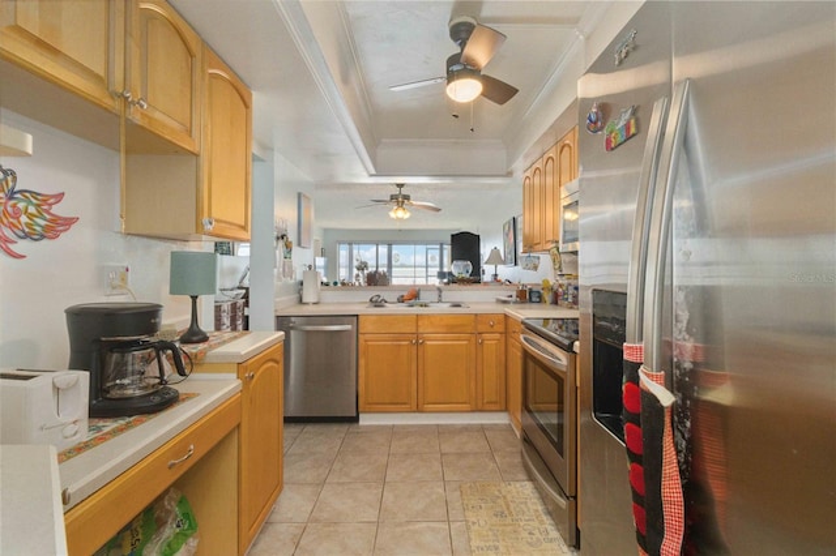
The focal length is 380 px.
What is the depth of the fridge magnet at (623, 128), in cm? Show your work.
Opposite edges: (635, 105), (605, 150)
Physical size: about 12.5 cm
Size in the image = sqrt((635 - 605)^2 + (150 - 105)^2) = 54 px
Distance = focal length * physical size / size in the image = 380 * 12.5 / 54 = 88.0 cm
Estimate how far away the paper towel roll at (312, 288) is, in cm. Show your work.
Opposite edges: (312, 269), (310, 303)
Physical size: about 32.7 cm
Size in the image = sqrt((312 - 310)^2 + (303 - 269)^2) = 34 px
Distance = focal length * physical size / size in the image = 380 * 32.7 / 34 = 365.5 cm
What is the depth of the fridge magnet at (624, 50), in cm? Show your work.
Opposite edges: (637, 33), (614, 61)
Physical size: about 8.4 cm
Size in the image = sqrt((637 - 614)^2 + (61 - 33)^2) = 36 px
Distance = focal length * physical size / size in the image = 380 * 8.4 / 36 = 88.7 cm
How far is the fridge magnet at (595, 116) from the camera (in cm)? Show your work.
Opposite edges: (595, 102), (595, 134)
Physical size: about 8.4 cm
Size in the image = 134 - 102 = 32 px
Distance = focal length * physical size / size in the image = 380 * 8.4 / 32 = 99.8 cm
